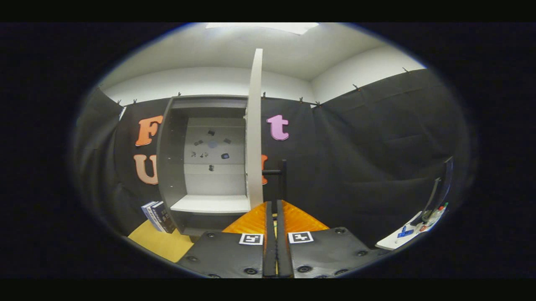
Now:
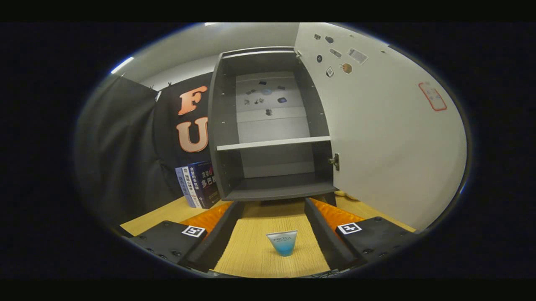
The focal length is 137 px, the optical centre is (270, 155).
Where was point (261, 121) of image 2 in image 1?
[204, 175]
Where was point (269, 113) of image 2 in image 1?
[211, 169]
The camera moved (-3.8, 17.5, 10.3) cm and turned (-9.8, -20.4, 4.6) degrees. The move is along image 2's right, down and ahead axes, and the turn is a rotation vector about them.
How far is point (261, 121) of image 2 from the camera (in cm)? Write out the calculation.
Match in image 1: (204, 175)
Lens distortion: too large to triangulate
Depth by eye ≈ 55.3 cm
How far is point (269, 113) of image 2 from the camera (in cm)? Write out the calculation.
Match in image 1: (211, 169)
Lens distortion: too large to triangulate
Depth by eye ≈ 55.1 cm
